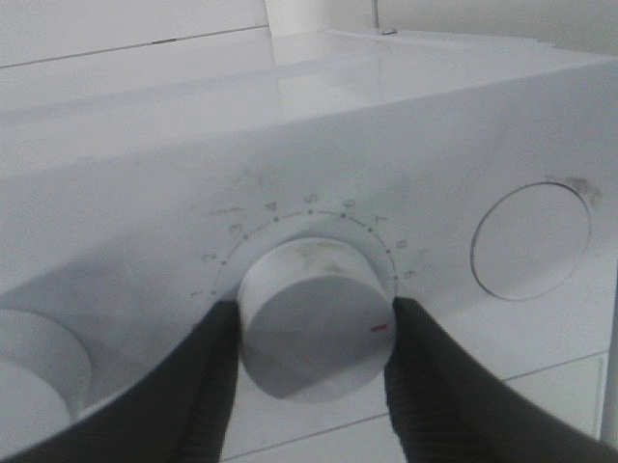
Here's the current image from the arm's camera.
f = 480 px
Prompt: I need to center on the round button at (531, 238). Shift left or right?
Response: Going by the photo, right.

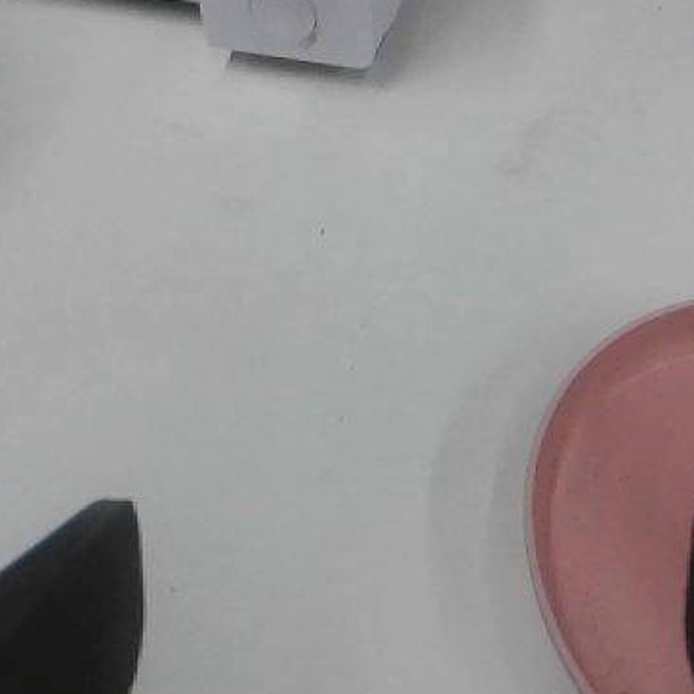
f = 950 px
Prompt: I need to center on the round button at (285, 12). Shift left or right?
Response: Going by the photo, left.

